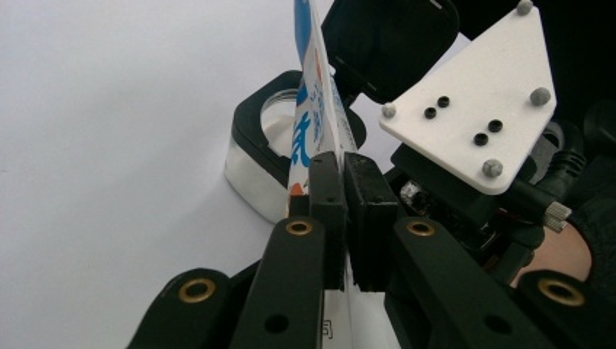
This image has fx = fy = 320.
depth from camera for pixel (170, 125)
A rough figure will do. 10 inches
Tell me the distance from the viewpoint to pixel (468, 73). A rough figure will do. 5 inches
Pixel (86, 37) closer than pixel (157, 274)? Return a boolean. false
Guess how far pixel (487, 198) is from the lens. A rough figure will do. 5 inches
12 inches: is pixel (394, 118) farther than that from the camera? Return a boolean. false
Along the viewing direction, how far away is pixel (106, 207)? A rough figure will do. 9 inches
